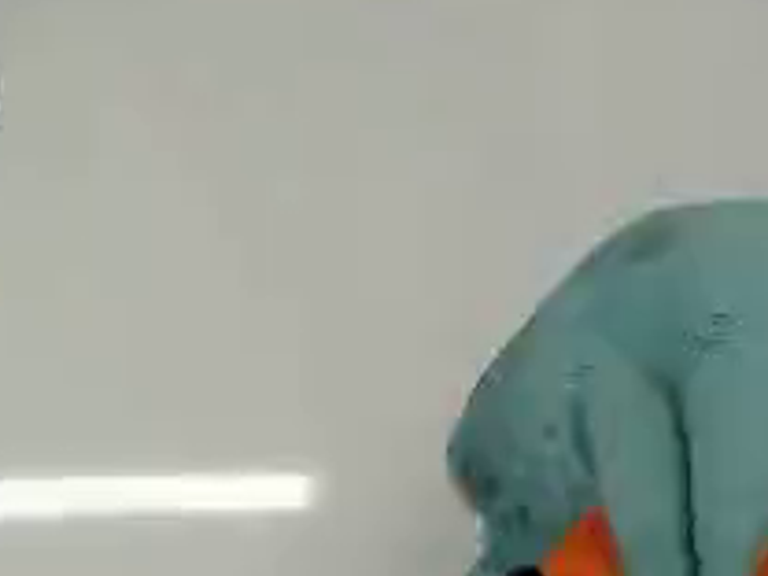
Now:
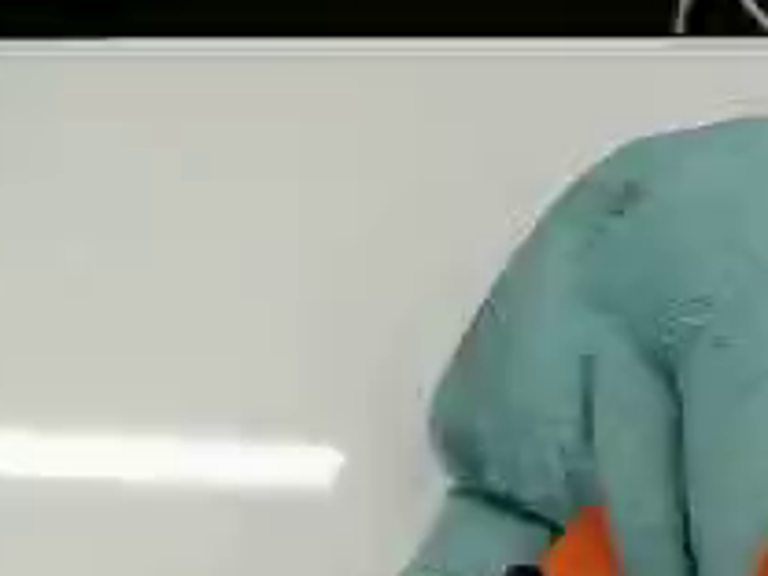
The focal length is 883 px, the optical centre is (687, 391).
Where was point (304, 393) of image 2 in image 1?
[279, 146]
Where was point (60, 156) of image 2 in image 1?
[100, 19]
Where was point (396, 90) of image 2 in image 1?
out of view
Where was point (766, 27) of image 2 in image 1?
out of view
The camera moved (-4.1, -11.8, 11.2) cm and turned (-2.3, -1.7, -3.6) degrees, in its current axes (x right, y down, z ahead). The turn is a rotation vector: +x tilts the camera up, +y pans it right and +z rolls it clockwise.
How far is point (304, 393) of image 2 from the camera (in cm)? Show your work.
Same point in image 1: (279, 146)
Lens distortion: small
Without the rotation = (279, 146) rotated by (2.3, 1.7, 3.6) degrees = (323, 86)
Parallax in y = 86 - 393 = -307 px
Pixels from centre = 86 - 391 = -305 px
Depth = (focal length * move down - pixels from centre * move ahead) / parallax = (883 * (-11.8) - (-305) * 11.2) / (-307) = (-10419.4 - (-3416)) / (-307) = -7003.4 / (-307) = 22.8 cm
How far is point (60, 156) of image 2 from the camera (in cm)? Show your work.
Same point in image 1: (100, 19)
Lens distortion: small
Without the rotation = (100, 19) rotated by (2.3, 1.7, 3.6) degrees = (152, -52)
Parallax in y = -52 - 156 = -208 px
Pixels from centre = -52 - 391 = -443 px
Depth = (focal length * move down - pixels from centre * move ahead) / parallax = (883 * (-11.8) - (-443) * 11.2) / (-208) = (-10419.4 - (-4961.6)) / (-208) = -5457.8 / (-208) = 26.2 cm
